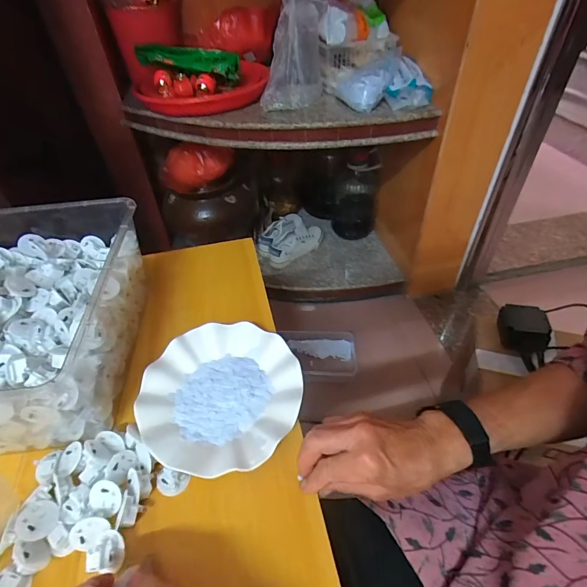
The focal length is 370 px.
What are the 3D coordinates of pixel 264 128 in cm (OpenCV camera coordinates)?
(-6.8, -38.5, 83.3)

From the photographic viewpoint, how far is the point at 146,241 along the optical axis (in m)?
1.34

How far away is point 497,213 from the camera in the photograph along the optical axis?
104.5 centimetres

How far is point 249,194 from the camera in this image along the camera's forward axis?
4.185ft

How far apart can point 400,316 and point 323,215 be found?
0.51 metres

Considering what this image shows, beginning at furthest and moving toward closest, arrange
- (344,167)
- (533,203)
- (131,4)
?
(533,203)
(344,167)
(131,4)

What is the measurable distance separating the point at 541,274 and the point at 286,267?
87.0cm

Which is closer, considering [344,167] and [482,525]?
[482,525]

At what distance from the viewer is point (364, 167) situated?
3.759ft

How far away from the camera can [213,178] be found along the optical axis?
3.594 feet

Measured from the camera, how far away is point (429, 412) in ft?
1.22

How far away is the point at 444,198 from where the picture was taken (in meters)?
0.99

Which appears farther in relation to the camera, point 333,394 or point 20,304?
point 333,394

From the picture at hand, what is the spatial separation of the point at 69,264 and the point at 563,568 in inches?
23.64

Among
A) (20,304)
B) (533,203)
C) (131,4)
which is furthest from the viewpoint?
(533,203)

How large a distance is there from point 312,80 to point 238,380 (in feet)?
2.74

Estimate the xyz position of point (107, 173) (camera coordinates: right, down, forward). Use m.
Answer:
(-0.589, -0.380, 1.135)

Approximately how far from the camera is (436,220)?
1.04 metres

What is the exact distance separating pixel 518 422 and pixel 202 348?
35.7 cm

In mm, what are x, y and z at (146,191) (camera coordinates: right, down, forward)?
(-489, -342, 1199)

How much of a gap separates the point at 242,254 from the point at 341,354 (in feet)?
1.69

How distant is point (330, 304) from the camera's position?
1.23 metres

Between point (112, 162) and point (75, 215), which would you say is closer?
point (75, 215)
